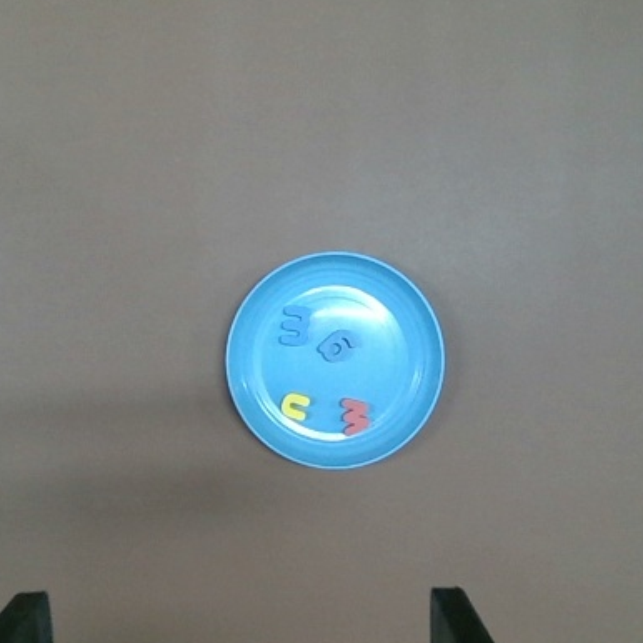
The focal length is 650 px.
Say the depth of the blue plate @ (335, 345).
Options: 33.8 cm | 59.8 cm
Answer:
59.8 cm
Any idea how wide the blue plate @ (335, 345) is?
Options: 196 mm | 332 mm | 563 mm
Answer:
196 mm
